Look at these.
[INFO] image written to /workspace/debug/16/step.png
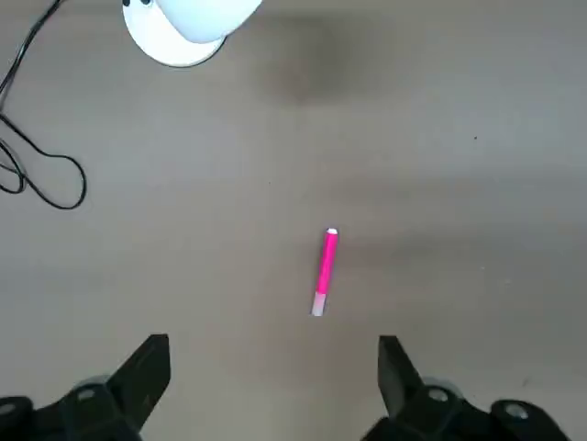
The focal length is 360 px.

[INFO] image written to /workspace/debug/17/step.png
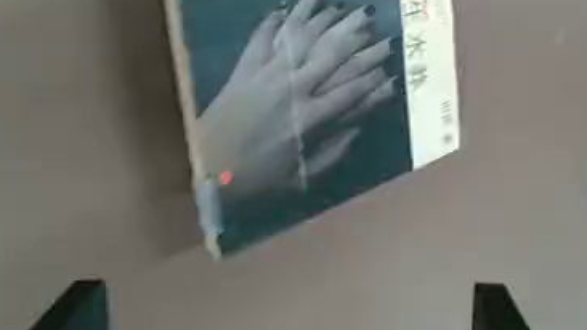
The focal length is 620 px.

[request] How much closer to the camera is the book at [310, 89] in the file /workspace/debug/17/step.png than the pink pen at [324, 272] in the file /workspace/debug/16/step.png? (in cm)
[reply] 13.9cm.
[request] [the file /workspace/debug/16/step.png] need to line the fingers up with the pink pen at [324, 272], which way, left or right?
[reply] Right.
